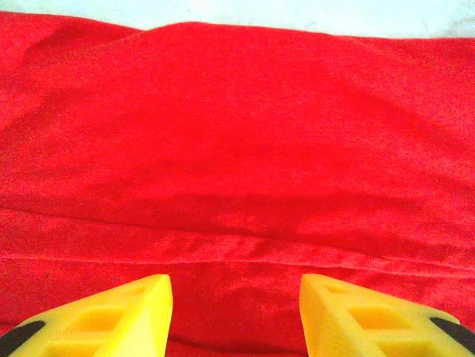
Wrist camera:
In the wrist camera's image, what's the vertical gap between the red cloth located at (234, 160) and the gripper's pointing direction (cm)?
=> 2.1 centimeters up.
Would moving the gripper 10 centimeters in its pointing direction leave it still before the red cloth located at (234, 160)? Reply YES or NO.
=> NO.
